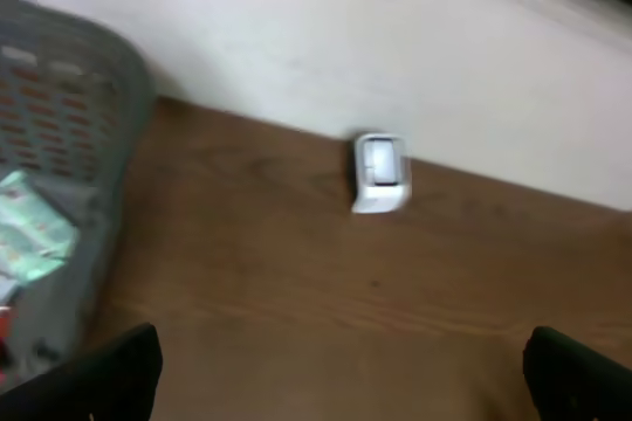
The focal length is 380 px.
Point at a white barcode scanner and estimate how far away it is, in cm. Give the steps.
Pixel: (382, 168)
Endpoints: (381, 133), (381, 212)
Span in pixels = 212 − 133 = 79 px
True span ≈ 13.6 cm
Distance = focal length × true span / span in pixels = 380 × 13.6 / 79 = 65.4 cm
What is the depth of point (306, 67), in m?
0.568
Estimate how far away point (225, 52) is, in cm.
54.1
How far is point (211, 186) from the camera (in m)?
0.603
